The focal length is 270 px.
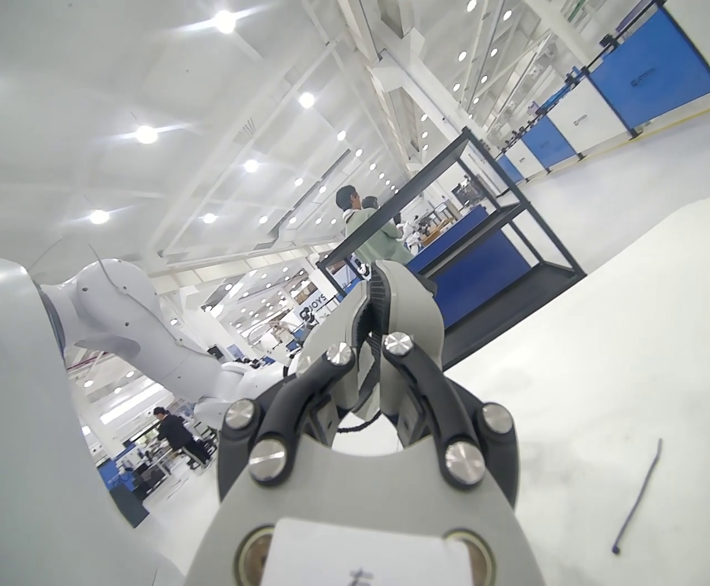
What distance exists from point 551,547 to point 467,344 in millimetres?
1091

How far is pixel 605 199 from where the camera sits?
256.7 cm

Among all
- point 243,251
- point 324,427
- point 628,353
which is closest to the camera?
point 324,427

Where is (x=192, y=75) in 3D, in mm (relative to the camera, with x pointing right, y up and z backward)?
(-1928, 2307, -2817)

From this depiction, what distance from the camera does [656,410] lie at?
0.22 metres

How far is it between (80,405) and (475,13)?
957.4cm

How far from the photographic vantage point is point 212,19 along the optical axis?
8.287 ft

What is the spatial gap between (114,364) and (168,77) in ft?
16.09

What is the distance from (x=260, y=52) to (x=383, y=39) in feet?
6.38

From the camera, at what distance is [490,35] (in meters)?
4.73

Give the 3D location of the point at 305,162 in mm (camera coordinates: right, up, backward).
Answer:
(-1129, 2338, -5246)

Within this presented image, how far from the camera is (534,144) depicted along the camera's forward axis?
15.615 feet

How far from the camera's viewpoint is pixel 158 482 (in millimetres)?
3935

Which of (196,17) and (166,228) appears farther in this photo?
(166,228)

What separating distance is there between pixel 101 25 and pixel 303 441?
3754 millimetres

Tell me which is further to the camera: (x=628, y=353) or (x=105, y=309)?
(x=105, y=309)

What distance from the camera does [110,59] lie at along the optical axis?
220.9 centimetres

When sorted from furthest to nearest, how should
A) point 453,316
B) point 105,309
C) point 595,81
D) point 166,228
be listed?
point 166,228
point 595,81
point 453,316
point 105,309

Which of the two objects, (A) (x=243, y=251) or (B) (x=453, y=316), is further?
(A) (x=243, y=251)

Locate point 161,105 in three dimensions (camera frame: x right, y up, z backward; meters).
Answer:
(-2.301, 1.983, -2.837)

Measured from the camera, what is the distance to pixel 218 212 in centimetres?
469.3

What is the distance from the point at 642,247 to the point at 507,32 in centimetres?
690.3

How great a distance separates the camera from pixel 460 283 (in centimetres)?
150.5
